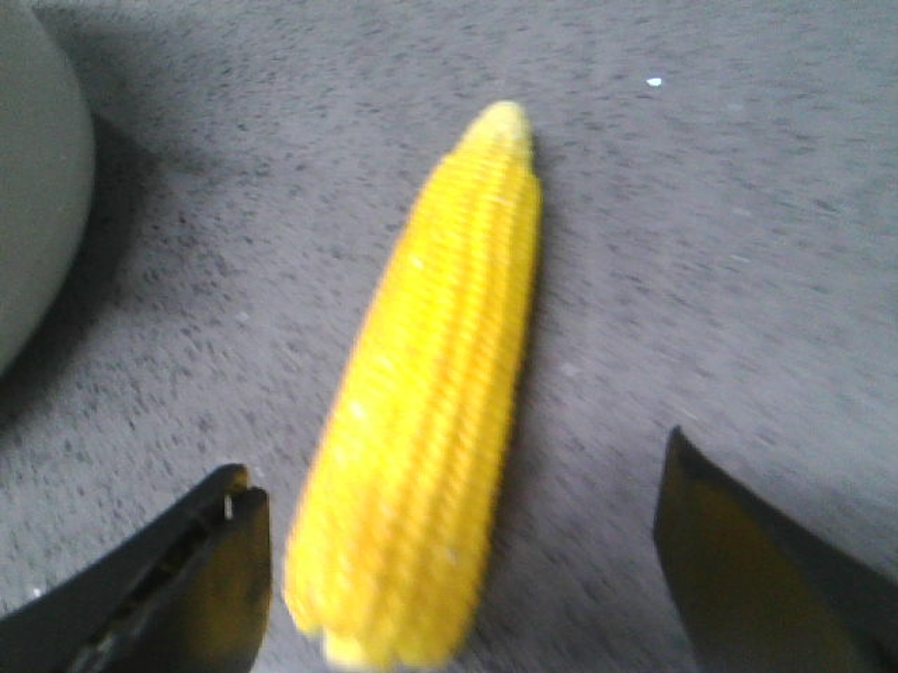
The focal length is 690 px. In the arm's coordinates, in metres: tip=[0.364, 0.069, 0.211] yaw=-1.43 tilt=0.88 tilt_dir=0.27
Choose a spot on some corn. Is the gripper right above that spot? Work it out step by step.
Corn: at (387, 546)
Spot straight below the gripper: (517, 594)
Gap right in the image: about -0.027 m
Gap up in the image: about 0.006 m
Image right, in the arm's axes = (cos(yaw), sin(yaw)) = (cos(-1.43), sin(-1.43)) = (0.140, -0.990)
Image up, in the arm's axes = (-sin(yaw), cos(yaw)) = (0.990, 0.140)
Move = gap right * image right + gap up * image up = -0.027 * (0.140, -0.990) + 0.006 * (0.990, 0.140) = (0.002, 0.028) m
New position = tip + move = (0.364, 0.069) + (0.002, 0.028) = (0.366, 0.097) m
Length of the move = sqrt(0.002^2 + 0.028^2) = 0.028 m
Lined up (within 0.02 m)? 0.028 >= 0.02, so no
